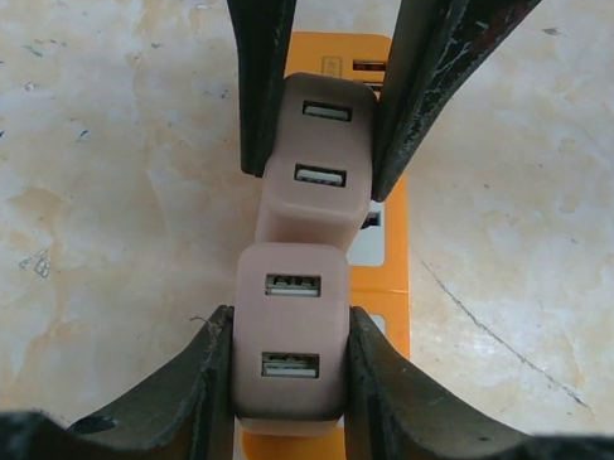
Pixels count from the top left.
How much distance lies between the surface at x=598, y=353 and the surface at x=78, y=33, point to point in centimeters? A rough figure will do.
approximately 25 cm
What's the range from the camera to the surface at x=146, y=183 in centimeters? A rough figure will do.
approximately 22 cm
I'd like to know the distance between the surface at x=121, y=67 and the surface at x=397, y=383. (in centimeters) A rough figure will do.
approximately 20 cm
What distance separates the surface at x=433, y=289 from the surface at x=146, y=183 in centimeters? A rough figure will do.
approximately 12 cm
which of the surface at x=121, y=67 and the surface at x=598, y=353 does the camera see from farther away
the surface at x=121, y=67
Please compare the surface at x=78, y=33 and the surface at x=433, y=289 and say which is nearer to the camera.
the surface at x=433, y=289
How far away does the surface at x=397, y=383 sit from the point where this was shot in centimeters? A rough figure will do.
approximately 9 cm
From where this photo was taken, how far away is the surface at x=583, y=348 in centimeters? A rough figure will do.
approximately 20 cm
